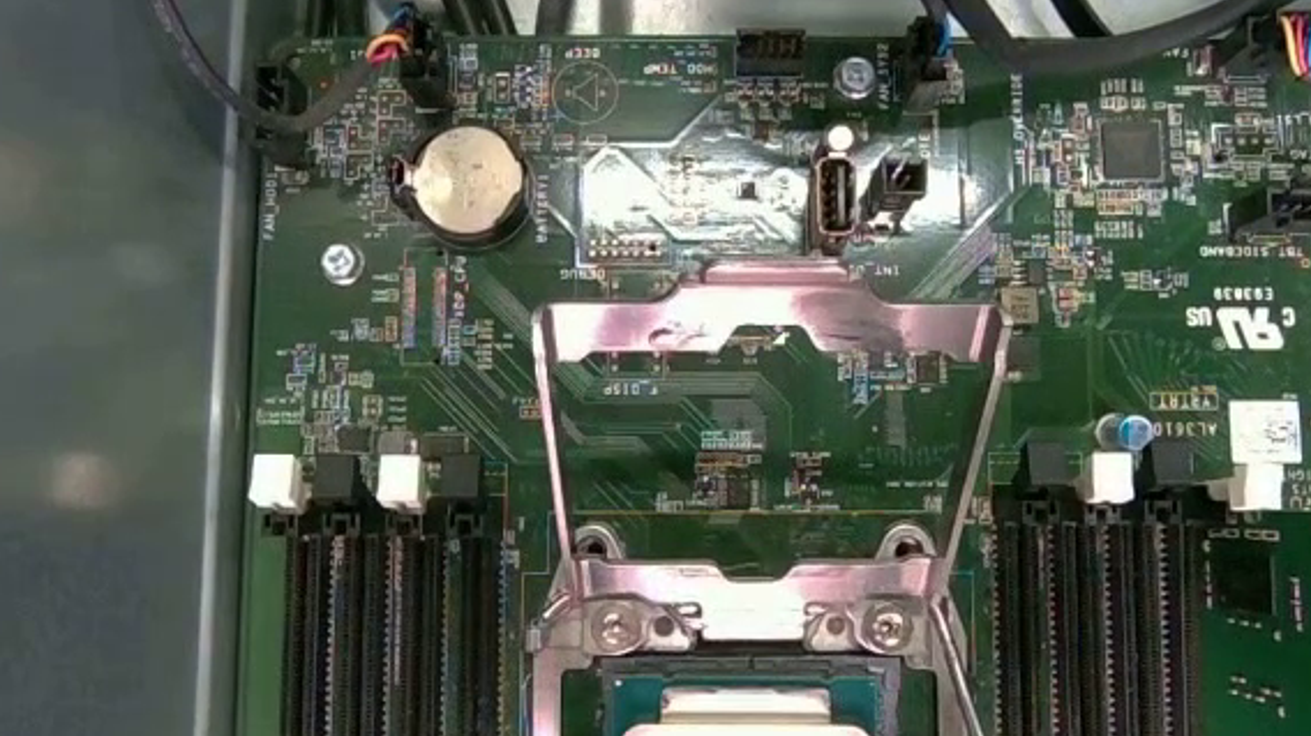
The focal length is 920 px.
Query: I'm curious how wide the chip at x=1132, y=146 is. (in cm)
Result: approx. 1.2 centimetres
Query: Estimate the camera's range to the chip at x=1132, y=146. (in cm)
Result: approx. 17.0 centimetres
